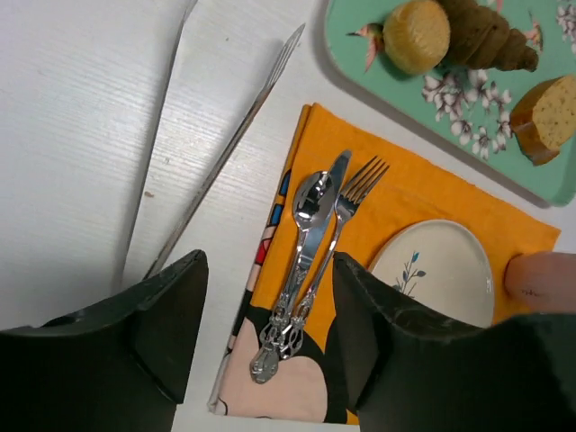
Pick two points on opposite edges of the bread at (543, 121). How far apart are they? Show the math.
True span ≈ 10.3 cm
Opposite edges: (543, 82), (543, 163)
Span in pixels = 163 - 82 = 81 px
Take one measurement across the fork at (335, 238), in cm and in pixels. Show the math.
True span ≈ 20.8 cm
Opposite edges: (280, 352), (376, 156)
Span in pixels = √((376 - 280)² + (352 - 156)²) = 218 px
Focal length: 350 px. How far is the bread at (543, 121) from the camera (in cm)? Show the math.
Distance = focal length · true span / span in pixels = 350 · 10.3 / 81 = 44.5 cm
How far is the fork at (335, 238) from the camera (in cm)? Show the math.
Distance = focal length · true span / span in pixels = 350 · 20.8 / 218 = 33.4 cm
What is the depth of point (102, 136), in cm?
25.4
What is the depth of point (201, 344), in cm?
29.2
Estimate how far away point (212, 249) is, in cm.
29.3
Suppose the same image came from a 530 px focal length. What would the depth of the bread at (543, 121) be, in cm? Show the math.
Distance = focal length · true span / span in pixels = 530 · 10.3 / 81 = 67.4 cm
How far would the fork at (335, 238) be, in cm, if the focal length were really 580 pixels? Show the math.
Distance = focal length · true span / span in pixels = 580 · 20.8 / 218 = 55.3 cm
